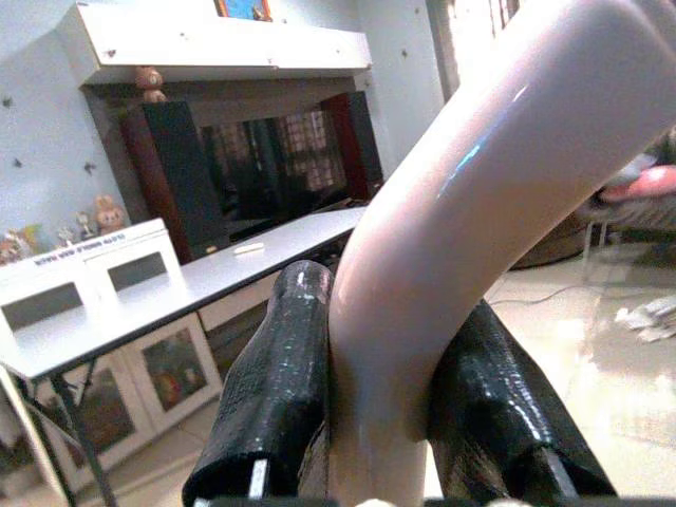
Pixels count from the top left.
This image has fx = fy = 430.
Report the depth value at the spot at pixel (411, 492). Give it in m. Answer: About 0.082 meters
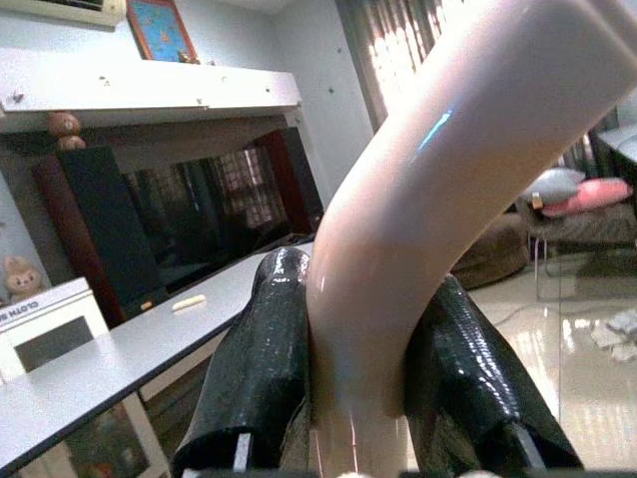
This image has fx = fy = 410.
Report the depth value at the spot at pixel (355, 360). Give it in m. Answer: About 0.070 meters
